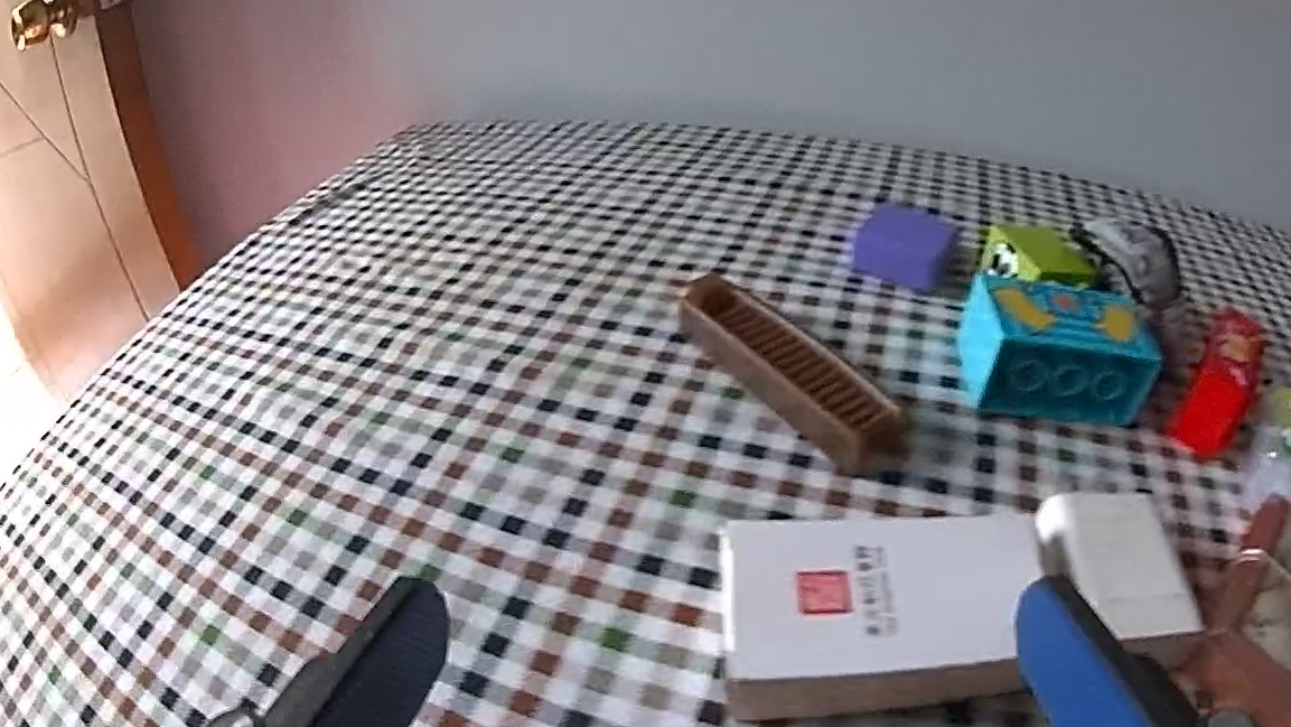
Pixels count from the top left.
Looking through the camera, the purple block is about 0.268 meters away.
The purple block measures 0.039 meters across.
